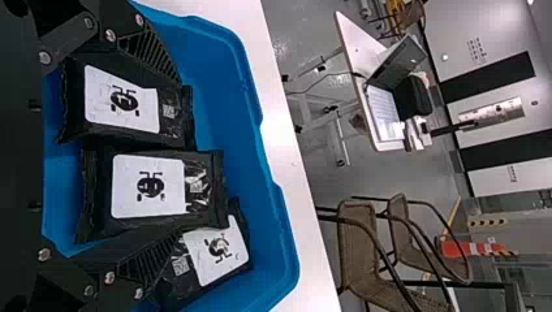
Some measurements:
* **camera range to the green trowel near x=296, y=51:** green trowel not visible
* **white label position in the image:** x=121, y=99
